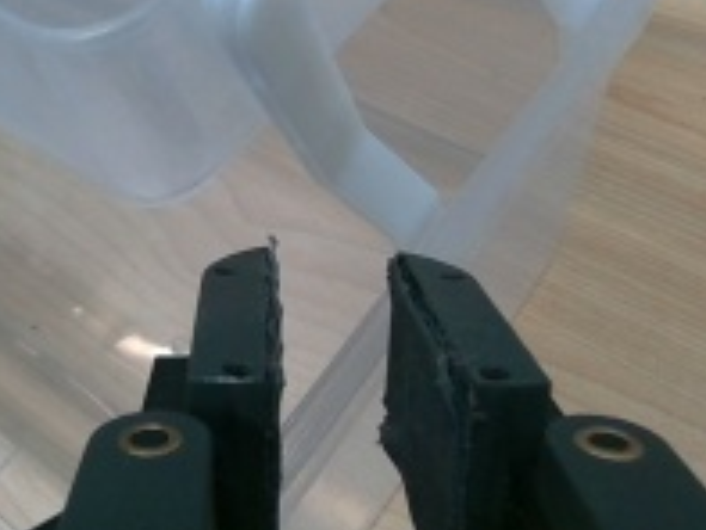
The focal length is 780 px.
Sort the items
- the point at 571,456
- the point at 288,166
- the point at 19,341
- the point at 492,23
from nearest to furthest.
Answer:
the point at 571,456, the point at 19,341, the point at 288,166, the point at 492,23

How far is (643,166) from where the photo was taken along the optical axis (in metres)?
0.254

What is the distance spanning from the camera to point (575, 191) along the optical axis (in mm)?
244

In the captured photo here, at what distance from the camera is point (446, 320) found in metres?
0.088

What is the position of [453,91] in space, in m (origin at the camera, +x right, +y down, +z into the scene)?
(0.034, -0.061, 0.278)

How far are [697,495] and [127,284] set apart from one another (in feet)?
0.656

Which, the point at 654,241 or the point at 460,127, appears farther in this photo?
the point at 460,127

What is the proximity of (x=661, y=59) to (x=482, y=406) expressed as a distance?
9.39 inches

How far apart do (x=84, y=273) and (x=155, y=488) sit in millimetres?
194

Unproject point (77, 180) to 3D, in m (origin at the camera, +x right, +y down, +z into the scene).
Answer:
(-0.097, -0.030, 0.266)

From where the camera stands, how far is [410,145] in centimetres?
26.8

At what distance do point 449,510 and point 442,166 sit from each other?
0.629ft

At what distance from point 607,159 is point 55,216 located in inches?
7.17

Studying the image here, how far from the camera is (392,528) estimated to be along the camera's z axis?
19.7cm

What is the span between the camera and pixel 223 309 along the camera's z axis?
0.090 meters

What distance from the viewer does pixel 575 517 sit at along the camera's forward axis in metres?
0.067

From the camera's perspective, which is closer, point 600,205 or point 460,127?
point 600,205

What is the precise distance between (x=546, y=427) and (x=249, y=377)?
0.095 ft

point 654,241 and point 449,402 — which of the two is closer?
point 449,402

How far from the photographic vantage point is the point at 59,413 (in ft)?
0.713

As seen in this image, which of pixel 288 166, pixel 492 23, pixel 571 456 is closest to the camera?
pixel 571 456

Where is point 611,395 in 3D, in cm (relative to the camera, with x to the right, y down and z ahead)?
(6.7, 3.4, 21.3)

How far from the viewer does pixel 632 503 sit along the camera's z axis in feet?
0.215
